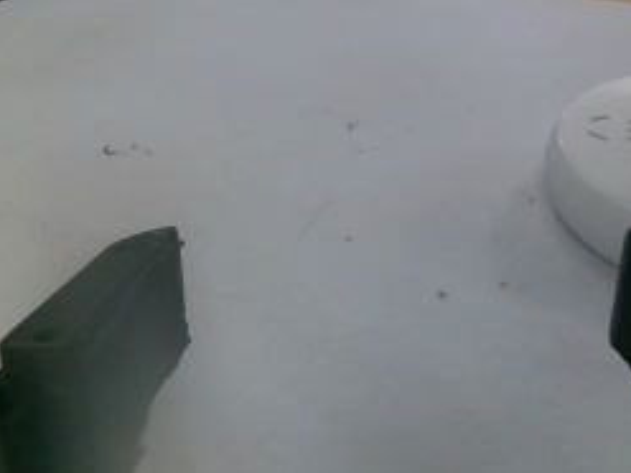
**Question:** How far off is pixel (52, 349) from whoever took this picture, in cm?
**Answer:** 6.6

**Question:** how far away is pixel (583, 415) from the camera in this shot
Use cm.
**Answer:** 14.9

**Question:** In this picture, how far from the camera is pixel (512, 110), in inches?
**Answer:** 10.8

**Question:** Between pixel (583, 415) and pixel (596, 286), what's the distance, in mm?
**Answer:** 51

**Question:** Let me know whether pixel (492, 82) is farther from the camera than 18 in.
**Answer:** no

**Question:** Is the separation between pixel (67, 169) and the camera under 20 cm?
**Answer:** no

